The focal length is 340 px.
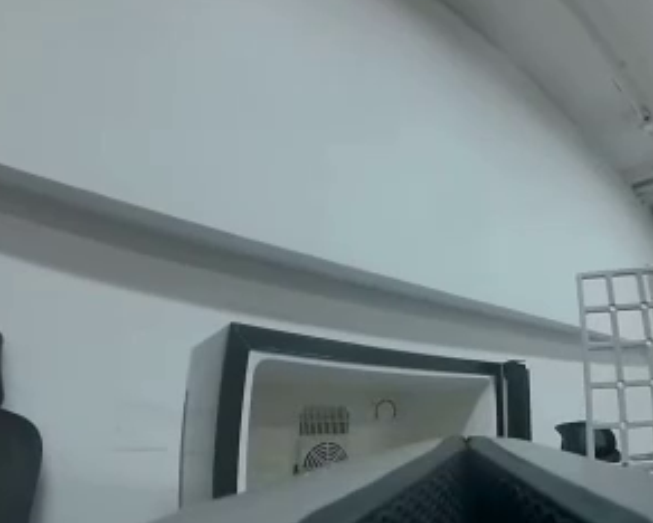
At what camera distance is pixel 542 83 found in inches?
66.66

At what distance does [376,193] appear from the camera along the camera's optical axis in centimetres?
100.0

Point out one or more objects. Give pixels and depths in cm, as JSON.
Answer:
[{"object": "fridge", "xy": [354, 423], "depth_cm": 53.4}]

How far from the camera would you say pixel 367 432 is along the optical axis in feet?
1.762

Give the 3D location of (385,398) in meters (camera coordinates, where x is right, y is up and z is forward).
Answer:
(0.092, -0.242, 0.569)

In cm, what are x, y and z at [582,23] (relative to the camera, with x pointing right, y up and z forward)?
(122.0, 134.1, 122.8)

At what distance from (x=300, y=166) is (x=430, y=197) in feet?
1.443

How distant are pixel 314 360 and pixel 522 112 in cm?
182.7

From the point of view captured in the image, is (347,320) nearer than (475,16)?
Yes

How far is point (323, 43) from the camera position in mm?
1072

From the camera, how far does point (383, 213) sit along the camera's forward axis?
3.245 ft

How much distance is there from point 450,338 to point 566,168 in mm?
1387

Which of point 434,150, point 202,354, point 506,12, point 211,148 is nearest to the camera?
point 202,354

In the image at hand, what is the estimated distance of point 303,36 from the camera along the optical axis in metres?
1.045

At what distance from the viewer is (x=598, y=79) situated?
1500 mm

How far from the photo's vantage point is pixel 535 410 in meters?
1.131

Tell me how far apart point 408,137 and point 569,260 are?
1030 mm

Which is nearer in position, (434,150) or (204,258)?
(204,258)
